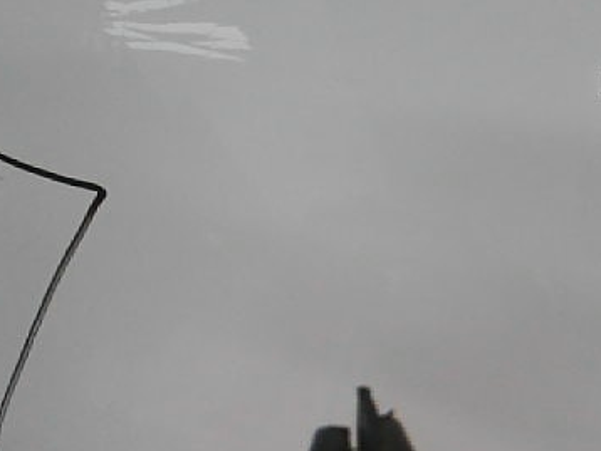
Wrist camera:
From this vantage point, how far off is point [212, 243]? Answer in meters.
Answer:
0.379m or so.
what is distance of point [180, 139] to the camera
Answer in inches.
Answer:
That's 14.9in.
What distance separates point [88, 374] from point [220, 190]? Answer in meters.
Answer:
Approximately 0.121m.
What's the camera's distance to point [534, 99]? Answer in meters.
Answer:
0.314m, roughly.
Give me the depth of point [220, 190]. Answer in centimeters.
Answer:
37.4cm from the camera.
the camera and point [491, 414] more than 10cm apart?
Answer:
Yes.
